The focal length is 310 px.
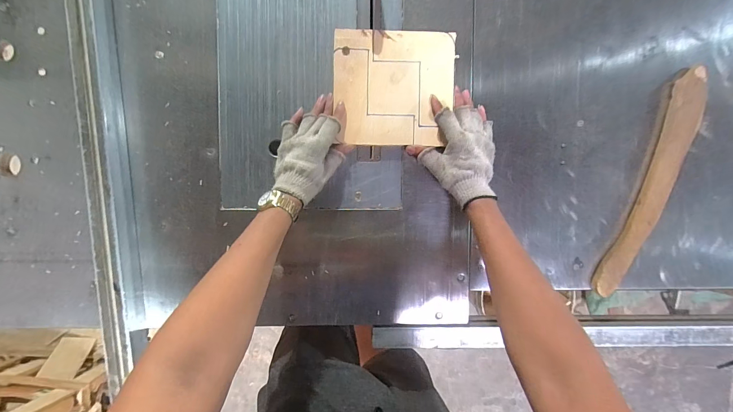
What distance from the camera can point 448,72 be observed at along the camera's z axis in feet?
1.615

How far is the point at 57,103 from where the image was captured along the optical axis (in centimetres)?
47.8

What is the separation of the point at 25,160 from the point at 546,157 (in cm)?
81.7

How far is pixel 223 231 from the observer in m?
0.506

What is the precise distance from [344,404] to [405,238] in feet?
0.904

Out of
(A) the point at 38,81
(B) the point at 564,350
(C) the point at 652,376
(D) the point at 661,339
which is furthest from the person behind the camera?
(C) the point at 652,376

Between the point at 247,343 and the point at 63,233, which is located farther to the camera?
the point at 63,233

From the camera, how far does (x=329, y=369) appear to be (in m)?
0.527

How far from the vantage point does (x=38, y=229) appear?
0.488 meters

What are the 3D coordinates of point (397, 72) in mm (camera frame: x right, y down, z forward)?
(49, -210, 491)

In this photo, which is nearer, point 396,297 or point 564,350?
point 564,350

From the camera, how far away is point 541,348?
332mm

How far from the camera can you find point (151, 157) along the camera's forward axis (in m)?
0.495

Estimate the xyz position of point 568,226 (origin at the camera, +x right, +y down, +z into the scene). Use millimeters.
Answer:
(337, 34, 523)

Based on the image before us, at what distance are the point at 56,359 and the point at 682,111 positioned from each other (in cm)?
179.4

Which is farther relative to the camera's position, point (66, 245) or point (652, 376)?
point (652, 376)

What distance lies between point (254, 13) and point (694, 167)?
0.786 m

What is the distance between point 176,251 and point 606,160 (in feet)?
2.356

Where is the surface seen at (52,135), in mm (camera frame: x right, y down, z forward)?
(-480, -107, 479)

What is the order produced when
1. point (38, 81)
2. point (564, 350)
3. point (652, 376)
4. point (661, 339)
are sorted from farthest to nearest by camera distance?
point (652, 376) → point (661, 339) → point (38, 81) → point (564, 350)

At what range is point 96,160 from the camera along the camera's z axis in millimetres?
447

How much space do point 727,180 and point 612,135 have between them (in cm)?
23.5

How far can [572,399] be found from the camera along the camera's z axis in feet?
0.950
